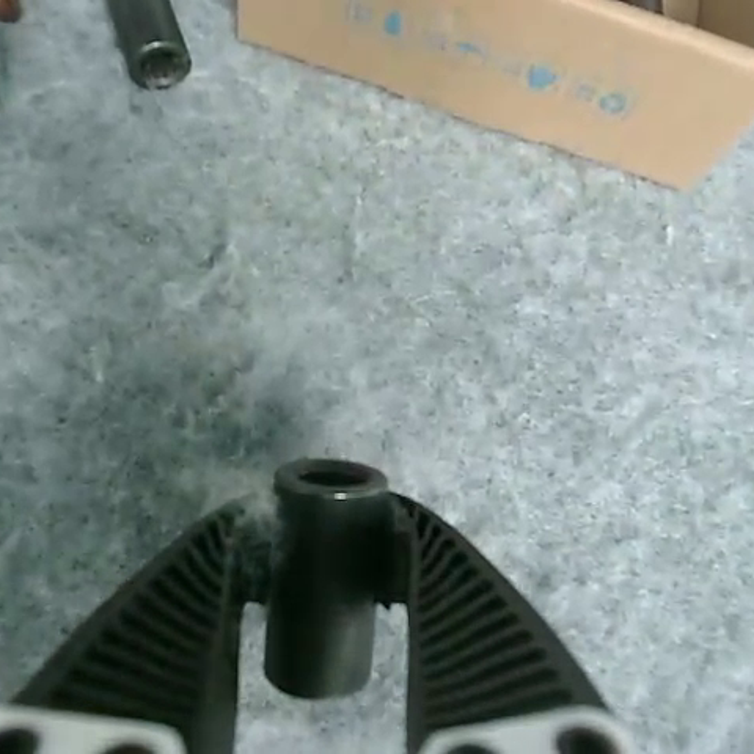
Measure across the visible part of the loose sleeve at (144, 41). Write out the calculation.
True size ≈ 1.7 cm
Edge pixels: (121, 49), (180, 30)
Apparent size = √((180 - 121)² + (49 - 30)²) = 62 px
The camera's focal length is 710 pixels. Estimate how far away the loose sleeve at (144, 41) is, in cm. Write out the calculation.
Depth = focal length × true size / apparent size = 710 × 1.7 / 62 = 19.5 cm
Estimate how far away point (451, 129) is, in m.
0.225
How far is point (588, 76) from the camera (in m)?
0.203
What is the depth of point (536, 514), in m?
0.184
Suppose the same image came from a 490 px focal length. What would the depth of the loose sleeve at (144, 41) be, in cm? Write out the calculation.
Depth = focal length × true size / apparent size = 490 × 1.7 / 62 = 13.4 cm
